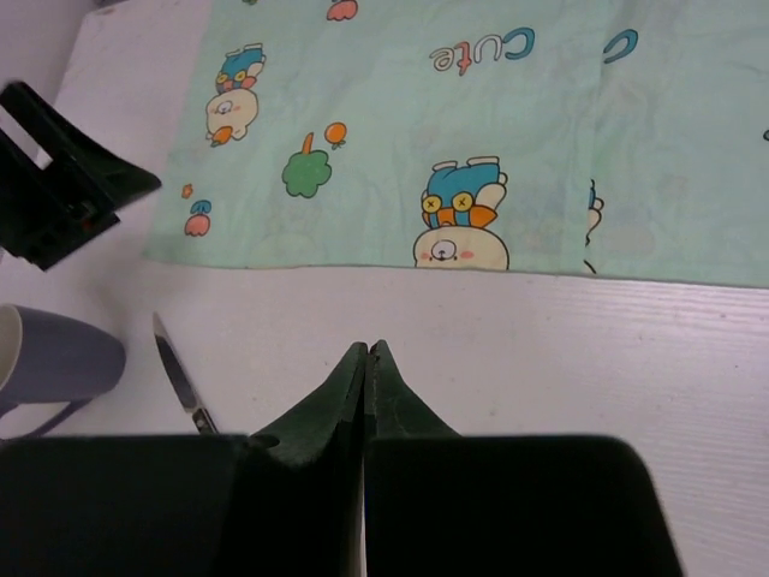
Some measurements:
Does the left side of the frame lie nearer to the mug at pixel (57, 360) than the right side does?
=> yes
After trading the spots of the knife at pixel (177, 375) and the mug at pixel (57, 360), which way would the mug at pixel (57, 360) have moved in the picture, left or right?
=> right
